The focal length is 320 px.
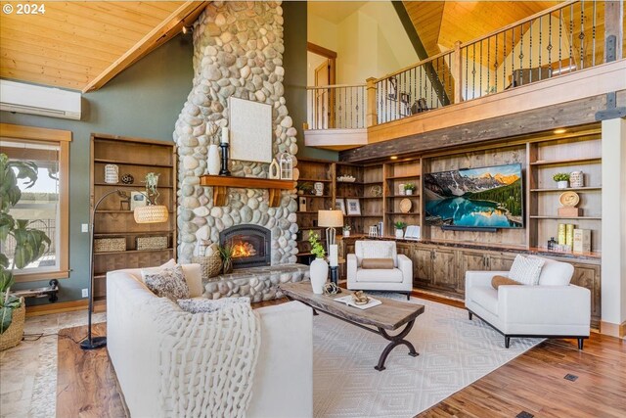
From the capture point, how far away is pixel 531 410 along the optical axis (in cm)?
222

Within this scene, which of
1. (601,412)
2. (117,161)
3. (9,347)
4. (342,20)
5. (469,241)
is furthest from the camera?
(342,20)

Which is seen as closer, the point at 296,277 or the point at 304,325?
the point at 304,325

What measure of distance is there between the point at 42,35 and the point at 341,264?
5.53 metres

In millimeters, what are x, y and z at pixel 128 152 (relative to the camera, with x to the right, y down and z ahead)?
(-2758, -849, 4855)

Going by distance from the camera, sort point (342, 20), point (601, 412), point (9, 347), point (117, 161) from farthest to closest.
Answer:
point (342, 20)
point (117, 161)
point (9, 347)
point (601, 412)

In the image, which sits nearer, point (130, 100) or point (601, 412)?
point (601, 412)

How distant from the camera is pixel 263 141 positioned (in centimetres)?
538

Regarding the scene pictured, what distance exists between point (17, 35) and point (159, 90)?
5.62ft

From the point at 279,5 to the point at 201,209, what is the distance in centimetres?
377

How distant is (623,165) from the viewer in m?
3.46

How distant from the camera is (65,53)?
385 centimetres

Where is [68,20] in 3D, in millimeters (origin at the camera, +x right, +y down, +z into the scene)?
(-2642, -2043, 3514)

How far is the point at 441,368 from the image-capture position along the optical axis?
281 cm

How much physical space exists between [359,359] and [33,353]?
3.08 metres

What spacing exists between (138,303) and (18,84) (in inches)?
148

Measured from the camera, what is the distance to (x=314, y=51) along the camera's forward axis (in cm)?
767

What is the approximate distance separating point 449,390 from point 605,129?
3.27 m

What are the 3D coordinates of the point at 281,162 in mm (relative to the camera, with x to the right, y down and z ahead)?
(-541, -782, 5523)

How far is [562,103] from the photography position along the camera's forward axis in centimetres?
378

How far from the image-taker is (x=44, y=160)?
4340mm

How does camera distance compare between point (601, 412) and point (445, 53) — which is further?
point (445, 53)

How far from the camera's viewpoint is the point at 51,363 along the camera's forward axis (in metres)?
2.90
